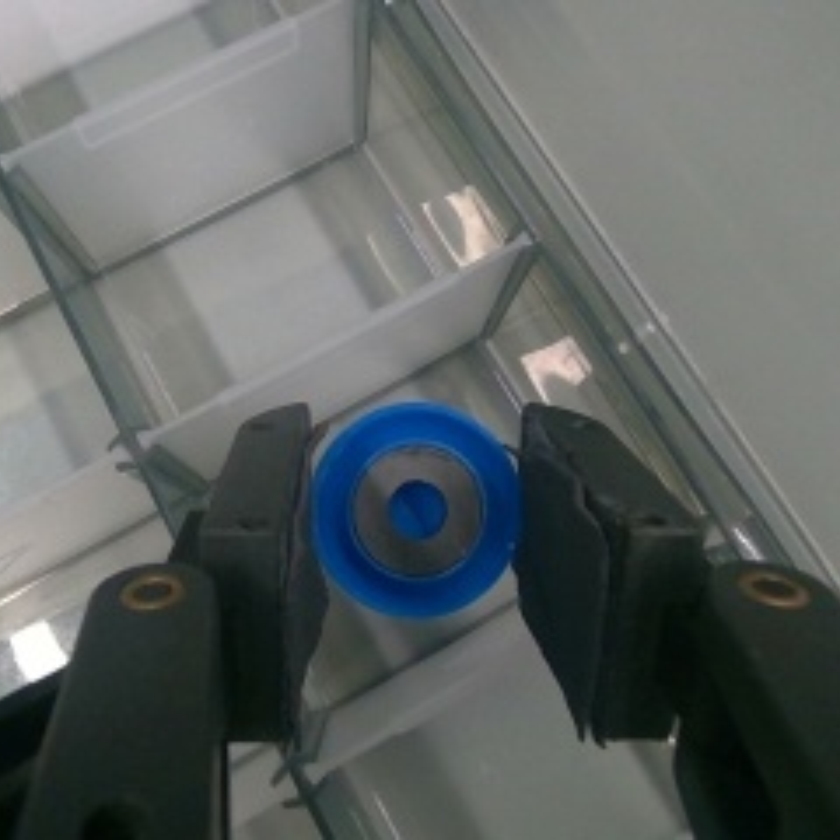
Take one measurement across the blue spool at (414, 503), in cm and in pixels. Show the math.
Physical span ≈ 2.6 cm
Edges: (414, 404), (414, 617)
Apparent span = 617 - 404 = 213 px
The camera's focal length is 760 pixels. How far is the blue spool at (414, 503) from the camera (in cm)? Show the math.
Distance = focal length · physical span / apparent span = 760 · 2.6 / 213 = 9.3 cm
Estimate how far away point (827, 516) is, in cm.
13.8
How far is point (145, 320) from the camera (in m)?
0.150
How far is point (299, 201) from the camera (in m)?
0.156
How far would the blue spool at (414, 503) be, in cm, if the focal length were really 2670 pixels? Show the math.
Distance = focal length · physical span / apparent span = 2670 · 2.6 / 213 = 32.6 cm
